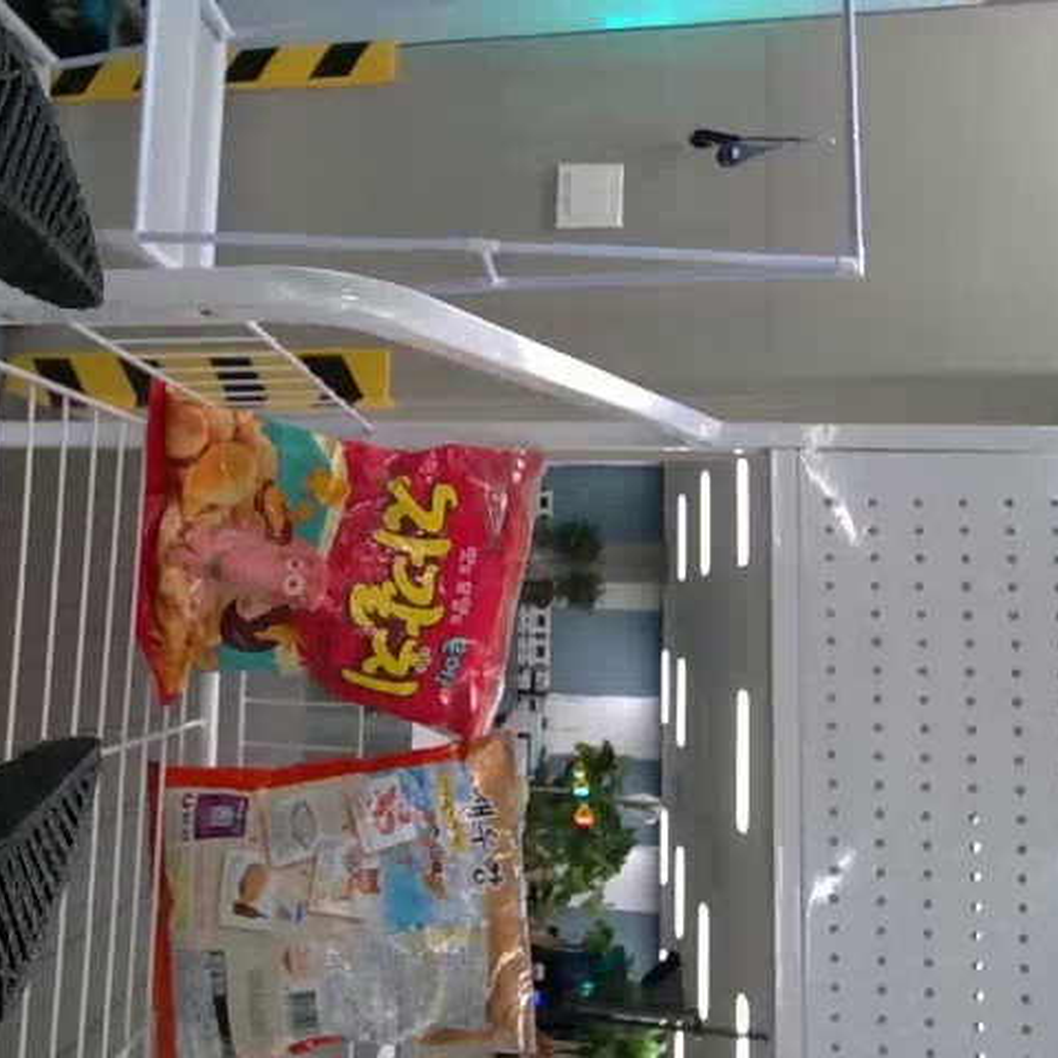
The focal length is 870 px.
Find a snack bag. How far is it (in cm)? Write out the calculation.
Position in the image: (342, 898)
Endpoints: (160, 904), (523, 891)
Apparent span = sqrt((523 - 160)**2 + (904 - 891)**2) = 363 px
Real span ~ 20.0 cm
Depth = focal length * real span / apparent span = 870 * 20.0 / 363 = 47.9 cm
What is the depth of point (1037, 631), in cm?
48.1
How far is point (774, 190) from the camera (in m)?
1.513
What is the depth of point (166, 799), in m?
0.486
